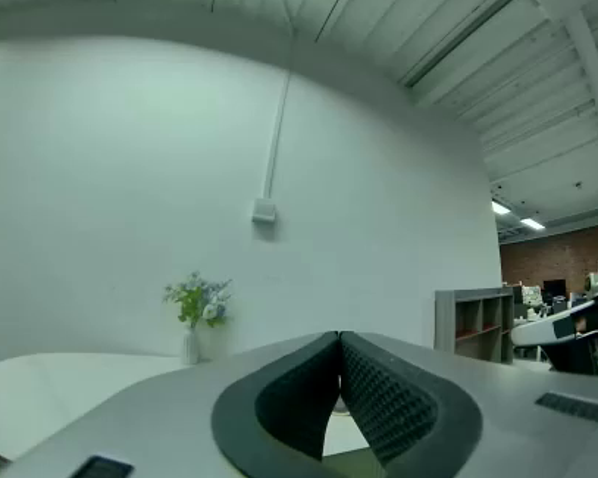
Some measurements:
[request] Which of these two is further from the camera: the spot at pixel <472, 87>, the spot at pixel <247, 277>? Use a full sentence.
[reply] Of the spot at pixel <472, 87> and the spot at pixel <247, 277>, the one sitting further away is the spot at pixel <472, 87>.
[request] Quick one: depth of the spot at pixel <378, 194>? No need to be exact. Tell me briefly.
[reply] The spot at pixel <378, 194> sits 114cm from the camera.
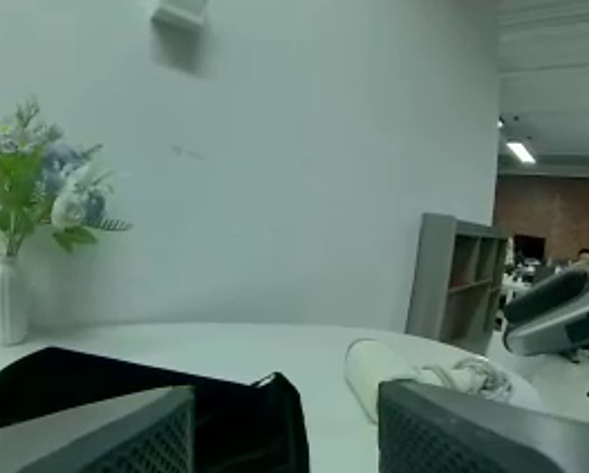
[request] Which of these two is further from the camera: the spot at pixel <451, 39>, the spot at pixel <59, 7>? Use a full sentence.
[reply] Of the spot at pixel <451, 39> and the spot at pixel <59, 7>, the one sitting further away is the spot at pixel <451, 39>.
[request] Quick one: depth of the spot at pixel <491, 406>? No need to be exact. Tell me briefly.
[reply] The spot at pixel <491, 406> sits 7cm from the camera.
